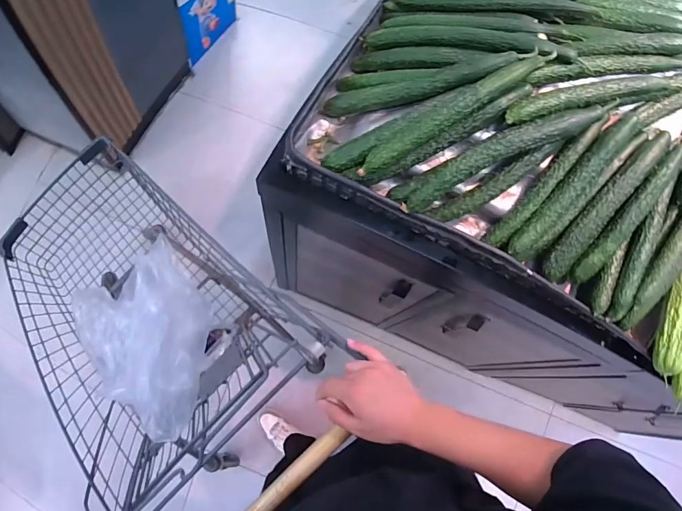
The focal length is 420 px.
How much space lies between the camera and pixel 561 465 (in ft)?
1.05

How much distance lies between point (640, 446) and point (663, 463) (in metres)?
0.30

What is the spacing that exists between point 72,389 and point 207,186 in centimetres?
116.2

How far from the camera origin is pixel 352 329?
1.43 metres

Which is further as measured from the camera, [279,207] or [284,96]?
[284,96]

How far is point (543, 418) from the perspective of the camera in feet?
5.13

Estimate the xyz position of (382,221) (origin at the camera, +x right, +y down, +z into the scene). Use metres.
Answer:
(0.065, -0.054, 0.671)

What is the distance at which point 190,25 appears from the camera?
5.004 ft

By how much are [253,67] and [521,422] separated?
6.795ft

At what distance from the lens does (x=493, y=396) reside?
1.61 meters

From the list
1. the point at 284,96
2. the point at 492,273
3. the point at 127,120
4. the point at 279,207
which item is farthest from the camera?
the point at 284,96

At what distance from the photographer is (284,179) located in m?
0.68

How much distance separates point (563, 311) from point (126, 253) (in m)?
1.02

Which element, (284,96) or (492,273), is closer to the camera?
(492,273)

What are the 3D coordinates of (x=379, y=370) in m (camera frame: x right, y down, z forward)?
(0.042, 0.129, 0.463)

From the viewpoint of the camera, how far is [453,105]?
1.777 feet

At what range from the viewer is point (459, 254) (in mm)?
667

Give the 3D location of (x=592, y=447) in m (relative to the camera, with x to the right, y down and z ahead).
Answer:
(0.235, 0.177, 0.315)

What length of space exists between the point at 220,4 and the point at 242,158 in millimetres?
738

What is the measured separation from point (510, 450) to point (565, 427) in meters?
1.57

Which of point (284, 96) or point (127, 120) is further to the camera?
point (284, 96)

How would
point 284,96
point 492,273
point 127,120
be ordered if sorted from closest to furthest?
point 492,273, point 127,120, point 284,96

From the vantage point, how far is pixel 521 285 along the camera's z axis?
2.173 feet
